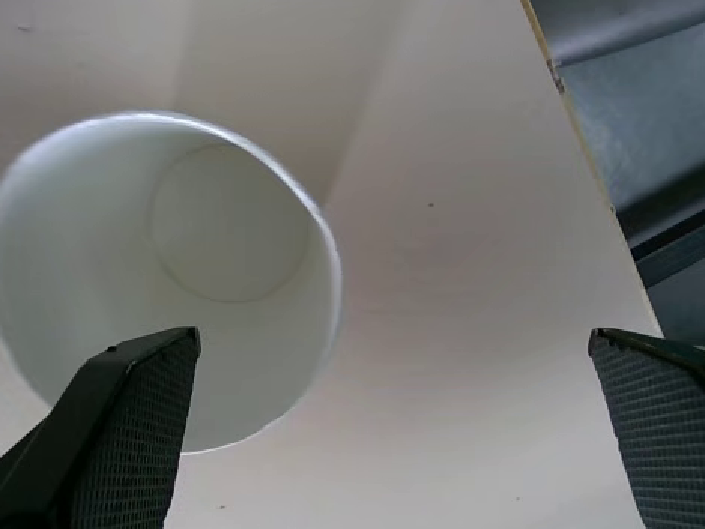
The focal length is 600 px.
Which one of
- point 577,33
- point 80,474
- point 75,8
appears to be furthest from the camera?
point 577,33

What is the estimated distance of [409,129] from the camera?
0.210 metres

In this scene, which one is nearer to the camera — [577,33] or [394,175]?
[394,175]

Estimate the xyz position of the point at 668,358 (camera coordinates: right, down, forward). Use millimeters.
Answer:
(43, 13, 80)

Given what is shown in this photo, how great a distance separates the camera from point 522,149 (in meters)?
0.216

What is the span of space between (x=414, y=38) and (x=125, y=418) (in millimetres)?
170

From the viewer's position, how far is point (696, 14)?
0.395 m

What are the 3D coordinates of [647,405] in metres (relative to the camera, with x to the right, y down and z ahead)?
(0.043, 0.021, 0.086)

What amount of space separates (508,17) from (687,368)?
0.160m

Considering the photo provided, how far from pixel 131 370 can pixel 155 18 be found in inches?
6.28

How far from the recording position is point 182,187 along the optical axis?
201mm

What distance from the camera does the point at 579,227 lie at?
226mm

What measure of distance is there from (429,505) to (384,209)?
13.8 centimetres

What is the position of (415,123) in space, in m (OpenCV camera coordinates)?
(0.022, -0.049, 0.210)

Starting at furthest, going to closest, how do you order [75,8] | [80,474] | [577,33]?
1. [577,33]
2. [75,8]
3. [80,474]

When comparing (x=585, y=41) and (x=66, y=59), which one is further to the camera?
(x=585, y=41)

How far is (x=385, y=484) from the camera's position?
10.05 inches

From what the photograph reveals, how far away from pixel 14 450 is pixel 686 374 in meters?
0.081

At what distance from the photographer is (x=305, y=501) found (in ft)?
0.837

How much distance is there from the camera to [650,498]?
0.281ft

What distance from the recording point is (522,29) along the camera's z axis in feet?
0.672

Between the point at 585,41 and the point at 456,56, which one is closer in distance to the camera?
the point at 456,56

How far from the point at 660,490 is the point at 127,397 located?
0.242 feet
